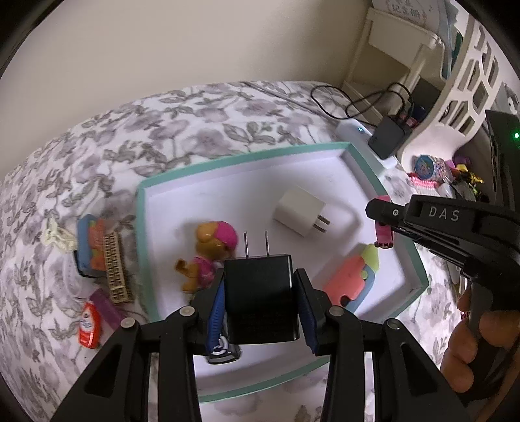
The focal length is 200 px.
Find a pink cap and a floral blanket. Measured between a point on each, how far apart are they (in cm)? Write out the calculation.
Pink cap: at (224, 233), depth ≈ 16.9 cm
Floral blanket: at (93, 169), depth ≈ 22.6 cm
Difference in the image plane ≈ 25.2 cm
Depth difference = 22.6 - 16.9 = 5.7 cm
Total distance = √(difference in the image plane² + depth difference²) = √(25.2² + 5.7²) = 25.8 cm
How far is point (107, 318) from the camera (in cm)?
13.9
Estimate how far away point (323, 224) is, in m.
0.22
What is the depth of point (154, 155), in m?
0.25
